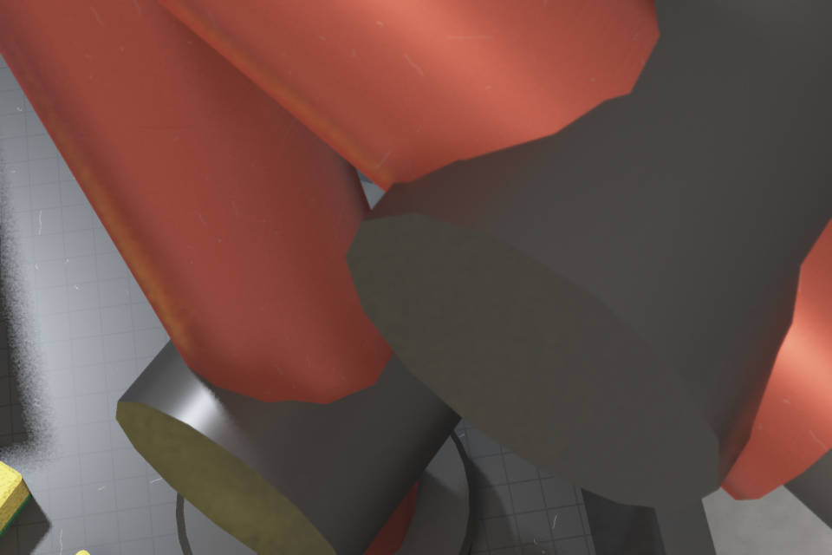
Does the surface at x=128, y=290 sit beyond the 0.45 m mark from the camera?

yep

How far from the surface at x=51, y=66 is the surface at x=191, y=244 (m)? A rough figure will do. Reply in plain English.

Best guess: 0.08 m.

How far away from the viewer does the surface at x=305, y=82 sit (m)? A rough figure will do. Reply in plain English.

Approximately 0.35 m.

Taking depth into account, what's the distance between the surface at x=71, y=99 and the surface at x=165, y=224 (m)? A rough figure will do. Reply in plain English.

It's about 0.05 m.

